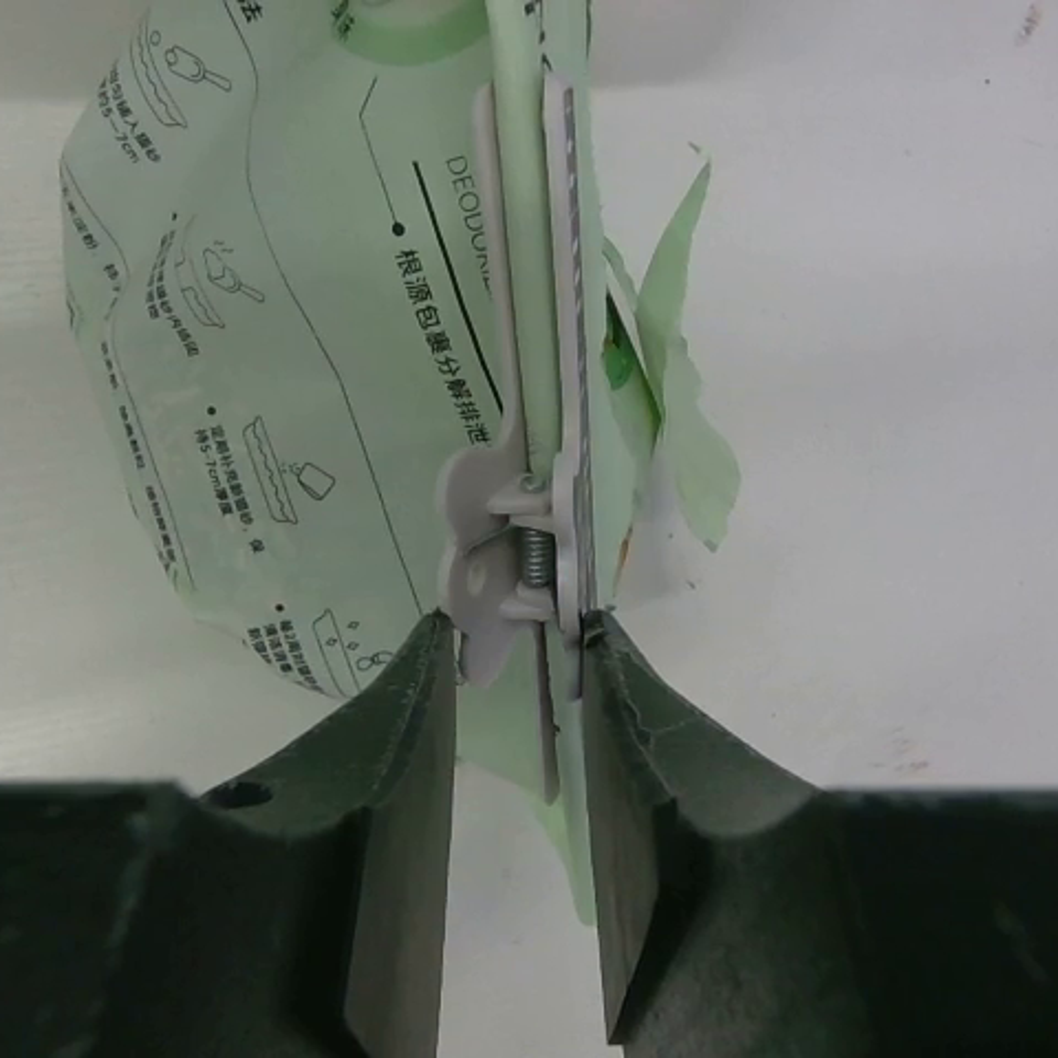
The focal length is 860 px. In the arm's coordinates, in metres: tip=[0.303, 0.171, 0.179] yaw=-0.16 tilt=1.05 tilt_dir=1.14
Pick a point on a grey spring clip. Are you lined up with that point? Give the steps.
Grey spring clip: pixel (523, 481)
Spot straight below the gripper: (522, 629)
Gap right in the picture ≈ -0.005 m
Gap up in the picture ≈ 0.024 m
Picture right, in the arm's axes = (cos(yaw), sin(yaw)) = (cos(-0.16), sin(-0.16)) = (0.987, -0.159)
Picture up, in the arm's axes = (-sin(yaw), cos(yaw)) = (0.159, 0.987)
Move = gap right × picture right + gap up × picture up = -0.005 × (0.987, -0.159) + 0.024 × (0.159, 0.987) = (-0.001, 0.024) m
Goal = tip + move = (0.303, 0.171) + (-0.001, 0.024) = (0.302, 0.195) m
Length of the move = √((-0.001)² + 0.024²) = 0.024 m
Lined up (within 0.02 m)? 0.024 ≥ 0.02, so no
